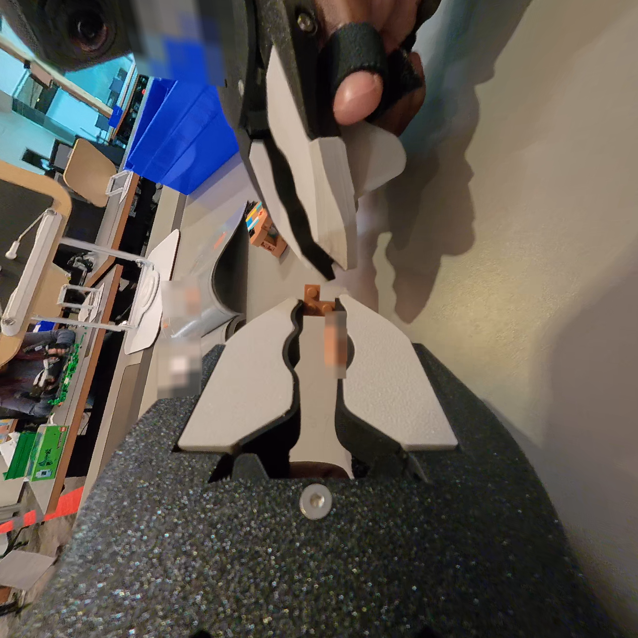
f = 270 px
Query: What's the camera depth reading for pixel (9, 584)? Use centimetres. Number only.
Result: 249.2
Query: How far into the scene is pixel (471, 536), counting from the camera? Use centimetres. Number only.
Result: 4.5
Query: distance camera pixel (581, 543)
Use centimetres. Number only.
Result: 9.7
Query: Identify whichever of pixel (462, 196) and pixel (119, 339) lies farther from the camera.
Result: pixel (119, 339)
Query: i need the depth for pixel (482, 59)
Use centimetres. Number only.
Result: 17.4
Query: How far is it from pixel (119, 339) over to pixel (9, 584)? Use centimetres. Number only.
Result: 299.8
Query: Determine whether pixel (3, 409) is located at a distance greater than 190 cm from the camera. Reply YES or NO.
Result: YES.
